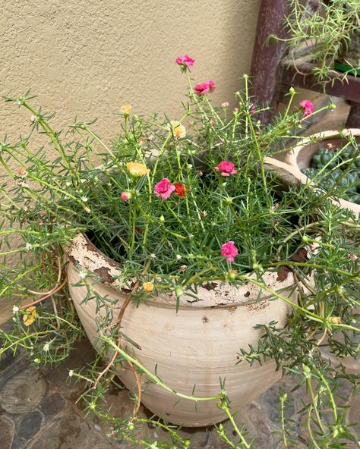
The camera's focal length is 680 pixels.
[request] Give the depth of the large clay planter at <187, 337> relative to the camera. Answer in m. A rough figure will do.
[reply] 1.06m
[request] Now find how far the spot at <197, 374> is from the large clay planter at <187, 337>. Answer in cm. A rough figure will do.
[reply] 8cm
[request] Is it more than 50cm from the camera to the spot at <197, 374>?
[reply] yep
